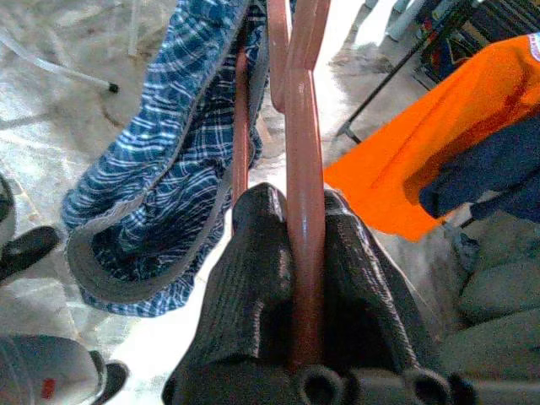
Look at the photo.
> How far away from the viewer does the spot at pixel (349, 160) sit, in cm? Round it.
About 66 centimetres.
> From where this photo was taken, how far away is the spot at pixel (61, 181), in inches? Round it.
About 34 inches.
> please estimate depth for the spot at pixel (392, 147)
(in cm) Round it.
About 62 centimetres.
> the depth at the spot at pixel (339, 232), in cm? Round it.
About 7 centimetres.
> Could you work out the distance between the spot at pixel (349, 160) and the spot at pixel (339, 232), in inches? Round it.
About 24 inches.
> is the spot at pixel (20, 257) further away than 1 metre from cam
No.
